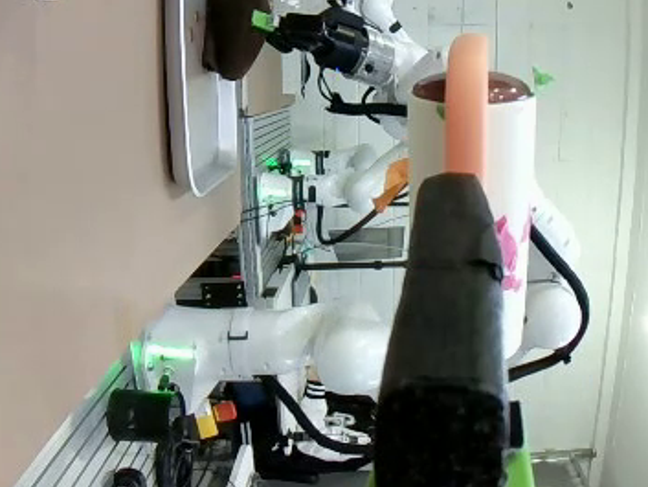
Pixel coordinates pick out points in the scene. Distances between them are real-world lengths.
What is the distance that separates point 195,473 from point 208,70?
791 mm

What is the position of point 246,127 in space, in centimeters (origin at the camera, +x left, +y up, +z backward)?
(25.1, 36.8, -211.0)

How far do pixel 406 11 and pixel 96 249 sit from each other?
3412 millimetres

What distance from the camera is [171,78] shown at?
2.503ft

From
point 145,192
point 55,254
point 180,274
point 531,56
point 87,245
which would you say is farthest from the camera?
point 531,56

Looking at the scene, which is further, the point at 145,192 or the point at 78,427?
the point at 78,427

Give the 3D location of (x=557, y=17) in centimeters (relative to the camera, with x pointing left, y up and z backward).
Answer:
(-133.3, 132.1, -355.8)

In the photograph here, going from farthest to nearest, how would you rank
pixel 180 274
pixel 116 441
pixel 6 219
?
1. pixel 116 441
2. pixel 180 274
3. pixel 6 219

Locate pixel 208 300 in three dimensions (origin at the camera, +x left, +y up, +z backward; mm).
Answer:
(400, -195, -2271)

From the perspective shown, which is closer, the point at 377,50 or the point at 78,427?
the point at 78,427

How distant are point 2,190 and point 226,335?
26.15 inches

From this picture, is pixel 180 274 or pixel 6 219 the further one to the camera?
pixel 180 274

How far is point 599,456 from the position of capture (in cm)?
406.6

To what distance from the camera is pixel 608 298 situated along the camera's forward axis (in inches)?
150.91

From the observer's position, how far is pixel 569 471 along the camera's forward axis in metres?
4.10

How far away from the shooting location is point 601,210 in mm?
3731

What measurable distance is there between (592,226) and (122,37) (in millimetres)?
3612

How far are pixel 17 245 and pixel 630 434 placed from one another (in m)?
3.89

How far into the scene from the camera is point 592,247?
3.79 metres

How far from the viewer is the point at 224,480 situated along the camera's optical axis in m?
1.34

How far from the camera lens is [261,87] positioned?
90.93 inches

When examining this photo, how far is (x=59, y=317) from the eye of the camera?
1.668 ft

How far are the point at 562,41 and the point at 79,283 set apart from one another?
11.910 ft
